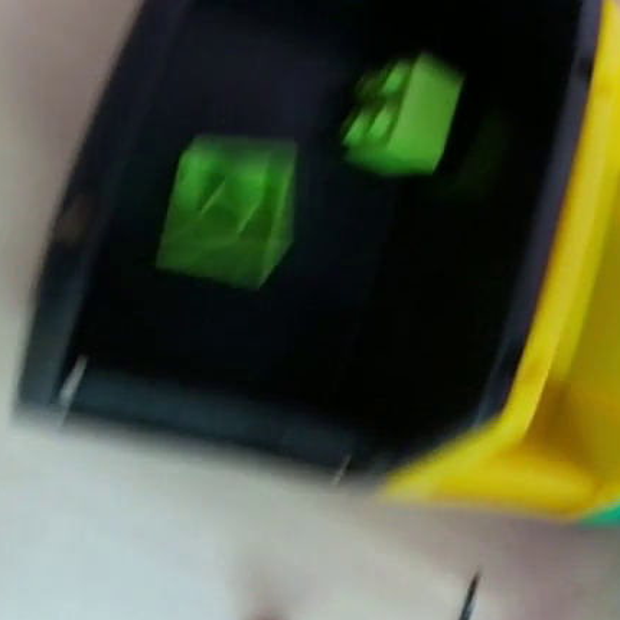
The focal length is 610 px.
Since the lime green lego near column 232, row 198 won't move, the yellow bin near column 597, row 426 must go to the left in the image to meet it.
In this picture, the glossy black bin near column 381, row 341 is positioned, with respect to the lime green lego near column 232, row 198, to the right.
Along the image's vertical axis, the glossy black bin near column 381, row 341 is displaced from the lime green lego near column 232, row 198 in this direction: down.
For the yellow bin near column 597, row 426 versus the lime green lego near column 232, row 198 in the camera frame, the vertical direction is down.
